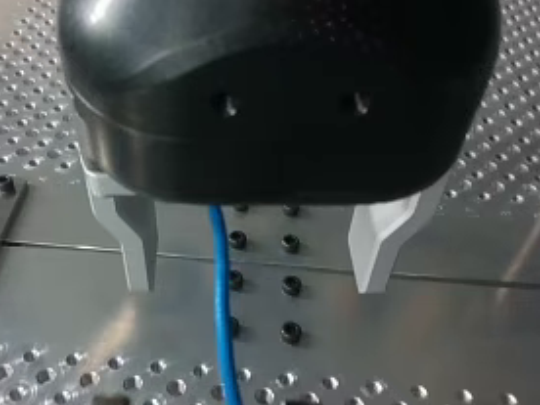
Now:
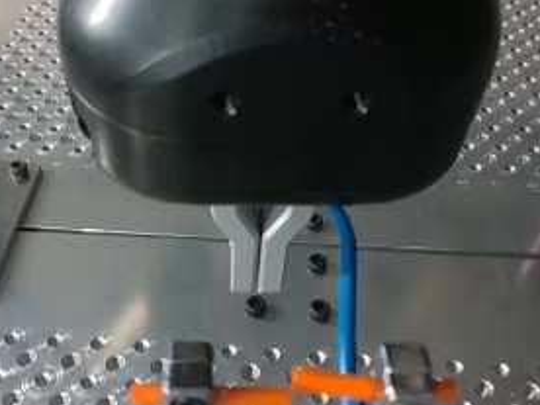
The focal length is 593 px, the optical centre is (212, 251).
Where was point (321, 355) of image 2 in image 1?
[290, 376]
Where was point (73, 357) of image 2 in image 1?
[48, 372]
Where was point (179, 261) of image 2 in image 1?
[157, 279]
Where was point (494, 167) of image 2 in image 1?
[468, 194]
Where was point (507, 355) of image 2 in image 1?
[470, 383]
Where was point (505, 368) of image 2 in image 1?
[468, 395]
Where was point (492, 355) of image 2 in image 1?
[455, 382]
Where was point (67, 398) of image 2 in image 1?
out of view
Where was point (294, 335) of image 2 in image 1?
[265, 356]
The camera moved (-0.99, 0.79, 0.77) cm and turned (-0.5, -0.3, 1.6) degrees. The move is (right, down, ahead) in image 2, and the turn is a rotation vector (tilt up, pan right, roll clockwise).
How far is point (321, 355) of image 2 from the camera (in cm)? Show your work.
In image 1: (290, 376)
Lens distortion: small
Without the rotation = (290, 376) rotated by (0.5, 0.3, -1.6) degrees = (296, 368)
Shift in x = 296 - 321 = -25 px
Pixels from centre = 296 - 212 = 84 px
Depth = (focal length · move right - pixels from centre · move ahead) / shift = (593 · (-0.99) - 84 · 0.77) / (-25) = (-587.07 - 64.68) / (-25) = -651.75 / (-25) = 26.1 cm
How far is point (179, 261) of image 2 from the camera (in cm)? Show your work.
In image 1: (157, 279)
Lens distortion: small
Without the rotation = (157, 279) rotated by (0.5, 0.3, -1.6) degrees = (161, 275)
Shift in x = 161 - 179 = -18 px
Pixels from centre = 161 - 212 = -51 px
Depth = (focal length · move right - pixels from centre · move ahead) / shift = (593 · (-0.99) - (-51) · 0.77) / (-18) = (-587.07 - (-39.27)) / (-18) = -547.8 / (-18) = 30.4 cm
